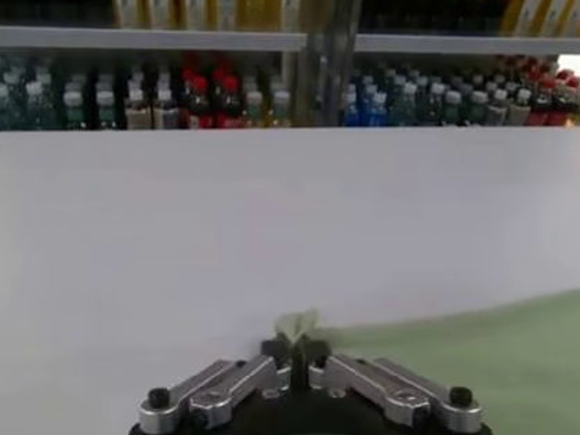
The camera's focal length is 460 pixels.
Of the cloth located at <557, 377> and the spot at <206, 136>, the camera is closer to the cloth located at <557, 377>.
